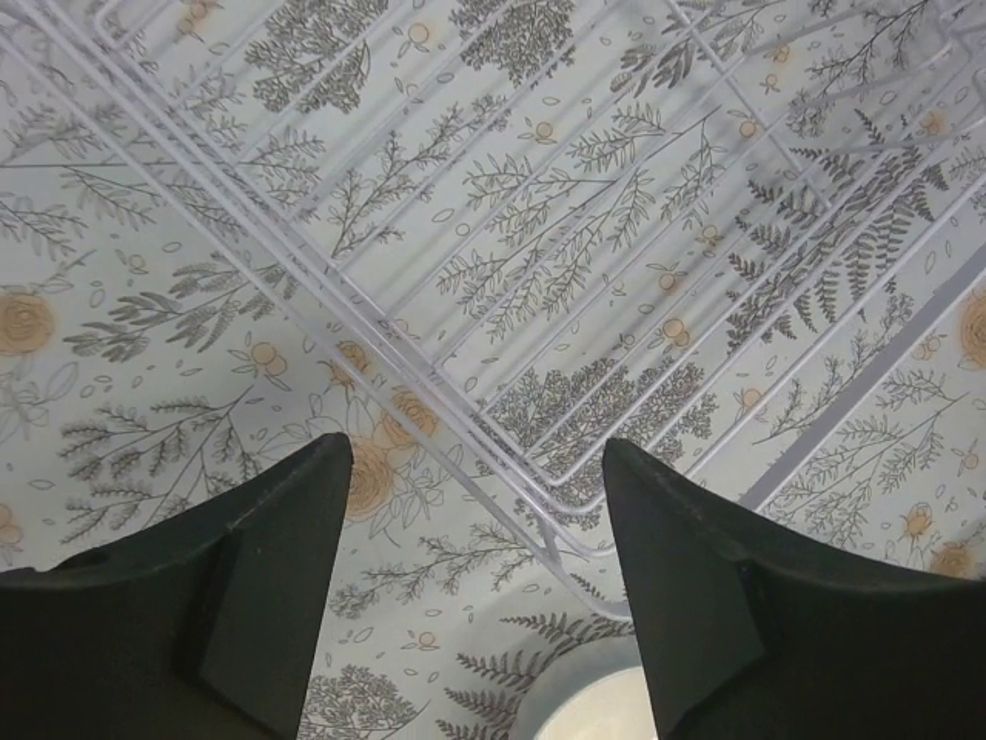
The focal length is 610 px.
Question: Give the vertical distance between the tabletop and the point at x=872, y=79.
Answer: 0.0 centimeters

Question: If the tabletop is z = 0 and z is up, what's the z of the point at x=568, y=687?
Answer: 6.0 centimeters

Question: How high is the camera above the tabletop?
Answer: 29.2 centimeters

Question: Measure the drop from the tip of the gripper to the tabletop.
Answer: 14.7 centimeters

